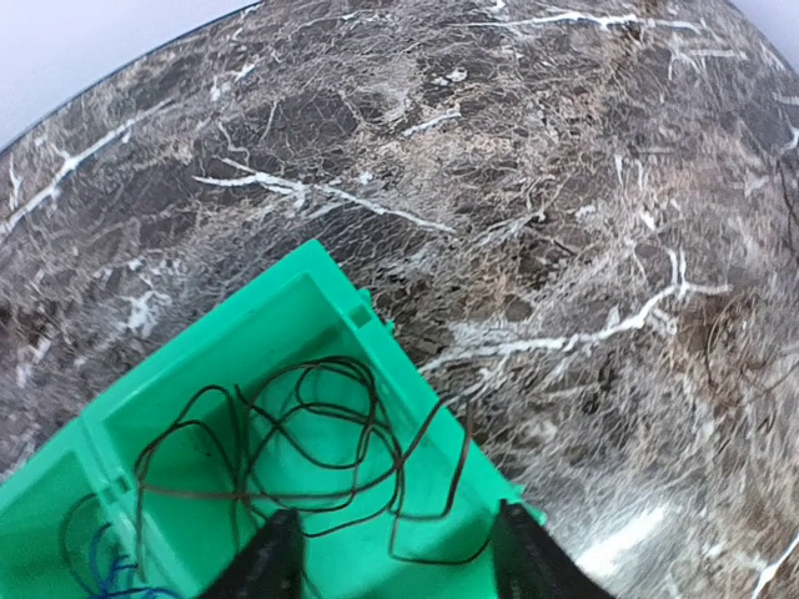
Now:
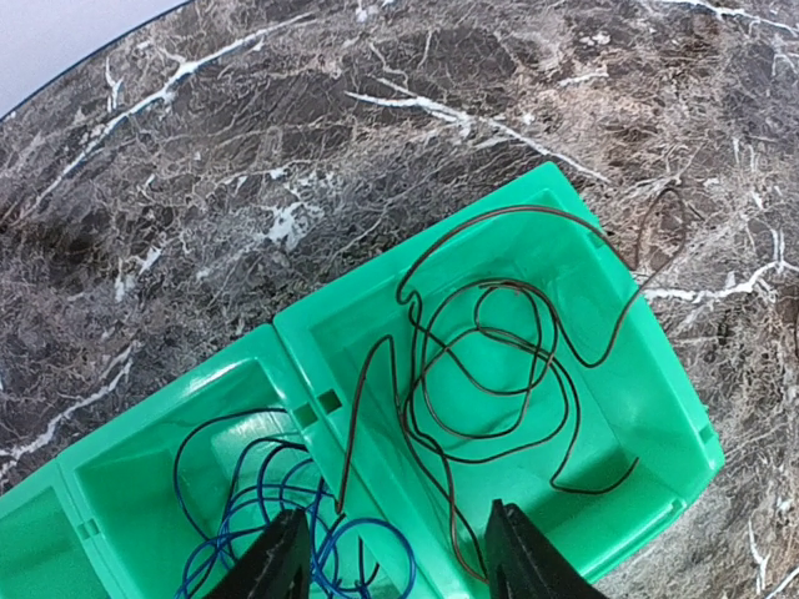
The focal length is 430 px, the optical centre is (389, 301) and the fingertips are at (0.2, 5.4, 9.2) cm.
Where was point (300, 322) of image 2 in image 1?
[98, 415]
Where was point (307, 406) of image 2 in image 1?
[107, 489]
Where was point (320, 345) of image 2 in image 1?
[112, 435]
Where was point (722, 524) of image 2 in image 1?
[630, 582]
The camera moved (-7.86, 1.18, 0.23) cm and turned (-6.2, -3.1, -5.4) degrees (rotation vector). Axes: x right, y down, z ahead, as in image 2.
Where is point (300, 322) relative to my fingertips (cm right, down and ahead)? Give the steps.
In image 1: (98, 415)
Lens distortion: too large to triangulate
Depth ≈ 14.3 cm
Right of the camera = (x - centre x) × depth / focal length = (300 - 389) × 14.3 / 430 = -3.0 cm
Down from the camera = (y - centre y) × depth / focal length = (322 - 301) × 14.3 / 430 = 0.7 cm
Offset = (right, down, depth) - fingertips = (-3.0, 0.7, 14.3) - (0.2, 5.4, 9.2) = (-3.2, -4.7, 5.1) cm
Would closing now pinch that exact spot? no
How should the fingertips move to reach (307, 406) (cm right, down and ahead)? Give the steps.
In image 1: (107, 489)
Lens distortion: too large to triangulate
Depth ≈ 13.8 cm
Right of the camera = (x - centre x) × depth / focal length = (307 - 389) × 13.8 / 430 = -2.6 cm
Down from the camera = (y - centre y) × depth / focal length = (406 - 301) × 13.8 / 430 = 3.4 cm
Offset = (right, down, depth) - fingertips = (-2.6, 3.4, 13.8) - (0.2, 5.4, 9.2) = (-2.8, -2.0, 4.6) cm
Would closing now pinch that exact spot? no
